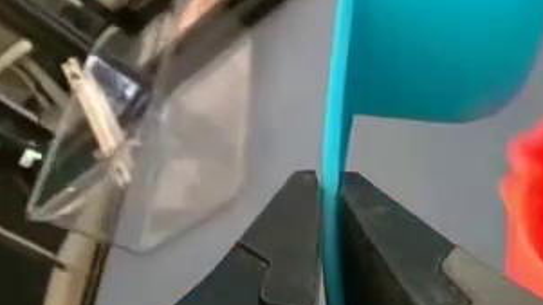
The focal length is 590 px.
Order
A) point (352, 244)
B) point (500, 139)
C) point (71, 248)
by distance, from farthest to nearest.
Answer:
1. point (71, 248)
2. point (500, 139)
3. point (352, 244)

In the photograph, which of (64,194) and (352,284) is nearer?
(352,284)

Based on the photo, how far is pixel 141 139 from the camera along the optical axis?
0.398 metres

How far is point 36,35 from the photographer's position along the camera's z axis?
2.013ft

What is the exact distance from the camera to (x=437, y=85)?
10.3 centimetres

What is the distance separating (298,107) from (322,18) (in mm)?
95

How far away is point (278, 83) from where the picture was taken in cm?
49.0

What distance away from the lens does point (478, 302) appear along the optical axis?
63 mm

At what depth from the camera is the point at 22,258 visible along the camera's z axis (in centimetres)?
259.1

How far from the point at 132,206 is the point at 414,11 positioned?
1.248ft

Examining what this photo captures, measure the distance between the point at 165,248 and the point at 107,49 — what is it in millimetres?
230

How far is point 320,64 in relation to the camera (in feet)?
1.511

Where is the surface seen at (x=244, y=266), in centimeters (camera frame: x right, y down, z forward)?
(-0.3, 1.3, 7.2)

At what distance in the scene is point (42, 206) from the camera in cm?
43.9

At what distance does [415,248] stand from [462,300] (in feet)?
0.042

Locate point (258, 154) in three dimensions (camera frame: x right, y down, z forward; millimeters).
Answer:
(-9, 1, 455)

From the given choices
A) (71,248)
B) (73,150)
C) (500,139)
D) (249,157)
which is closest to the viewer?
(500,139)

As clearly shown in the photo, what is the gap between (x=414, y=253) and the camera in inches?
2.96

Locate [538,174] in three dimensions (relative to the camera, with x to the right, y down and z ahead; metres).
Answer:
(0.088, 0.007, 0.195)

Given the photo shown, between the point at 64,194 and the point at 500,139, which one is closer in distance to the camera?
the point at 500,139

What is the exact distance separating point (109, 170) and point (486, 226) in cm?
23.8

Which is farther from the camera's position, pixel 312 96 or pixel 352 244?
pixel 312 96

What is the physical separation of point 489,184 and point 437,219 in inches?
1.22
